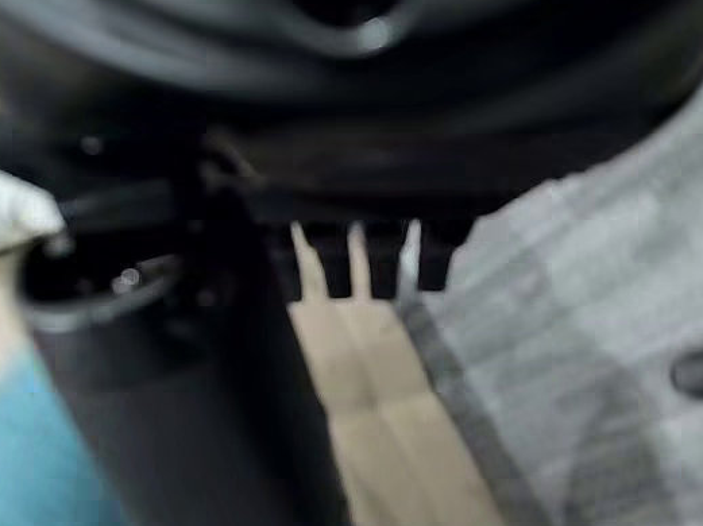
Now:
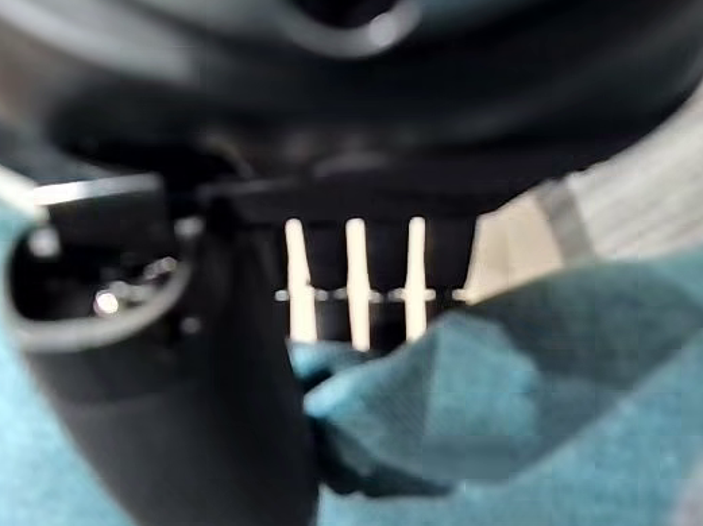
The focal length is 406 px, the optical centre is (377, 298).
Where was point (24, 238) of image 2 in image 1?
on the gripper
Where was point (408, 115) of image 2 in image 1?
on the gripper
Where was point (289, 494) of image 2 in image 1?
on the gripper
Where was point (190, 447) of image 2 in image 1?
on the gripper
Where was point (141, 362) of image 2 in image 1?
on the gripper
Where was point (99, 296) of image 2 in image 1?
moved
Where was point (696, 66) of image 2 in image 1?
on the gripper
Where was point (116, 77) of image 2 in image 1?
on the gripper
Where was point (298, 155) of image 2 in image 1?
on the gripper
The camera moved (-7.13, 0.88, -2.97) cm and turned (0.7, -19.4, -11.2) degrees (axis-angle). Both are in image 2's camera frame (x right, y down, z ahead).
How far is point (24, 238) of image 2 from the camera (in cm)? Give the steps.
Same point in image 1: it moves with the camera, so can't triangulate
Depth by eye ≈ 6.1 cm
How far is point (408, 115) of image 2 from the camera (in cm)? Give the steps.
Same point in image 1: it moves with the camera, so can't triangulate
Depth by eye ≈ 5.2 cm
